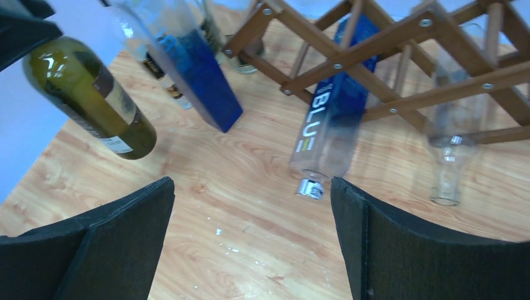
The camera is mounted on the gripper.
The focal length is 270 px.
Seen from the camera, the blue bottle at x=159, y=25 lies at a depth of 12 inches.
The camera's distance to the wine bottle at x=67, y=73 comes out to 11 inches.
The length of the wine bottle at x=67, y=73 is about 8 inches.
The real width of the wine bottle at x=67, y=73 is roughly 3 inches.
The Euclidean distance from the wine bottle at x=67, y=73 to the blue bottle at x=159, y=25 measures 4 inches.
